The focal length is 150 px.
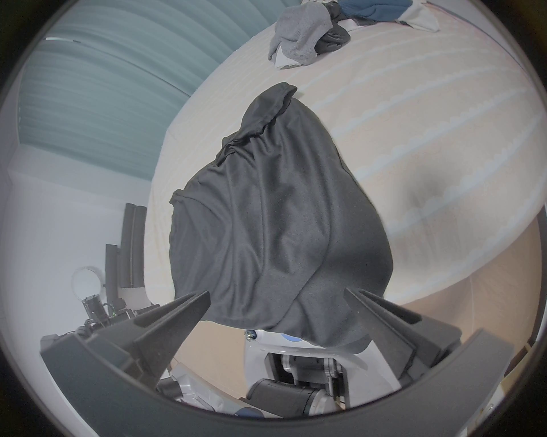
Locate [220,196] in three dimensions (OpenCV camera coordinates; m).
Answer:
(-0.114, -0.048, 0.305)

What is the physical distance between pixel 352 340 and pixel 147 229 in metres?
1.03

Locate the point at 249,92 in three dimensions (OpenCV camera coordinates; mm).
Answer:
(-69, -370, 346)

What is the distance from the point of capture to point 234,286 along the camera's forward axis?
0.24 metres

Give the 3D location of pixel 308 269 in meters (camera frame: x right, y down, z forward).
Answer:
(0.043, 0.060, 0.167)

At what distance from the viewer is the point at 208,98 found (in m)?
0.56

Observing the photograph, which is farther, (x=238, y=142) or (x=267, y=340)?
(x=267, y=340)

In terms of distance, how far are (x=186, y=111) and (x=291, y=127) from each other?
103.2 centimetres

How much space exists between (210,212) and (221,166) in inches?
4.18

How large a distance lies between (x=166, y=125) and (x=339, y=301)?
2066mm

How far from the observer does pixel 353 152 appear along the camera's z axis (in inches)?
6.79

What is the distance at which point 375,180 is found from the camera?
153 mm

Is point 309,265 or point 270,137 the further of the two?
point 270,137

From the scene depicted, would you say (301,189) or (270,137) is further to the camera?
(270,137)

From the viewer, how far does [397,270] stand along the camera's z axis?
0.413 feet

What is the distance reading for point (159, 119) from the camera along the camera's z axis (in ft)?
3.85

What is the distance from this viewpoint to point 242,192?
257mm

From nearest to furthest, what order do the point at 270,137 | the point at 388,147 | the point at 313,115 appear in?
the point at 388,147 → the point at 313,115 → the point at 270,137

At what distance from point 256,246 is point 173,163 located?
0.68 metres

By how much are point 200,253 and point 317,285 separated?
26.9 cm

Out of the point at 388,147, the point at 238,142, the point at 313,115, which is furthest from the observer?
the point at 238,142

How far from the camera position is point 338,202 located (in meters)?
0.16

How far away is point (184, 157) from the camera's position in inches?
20.45
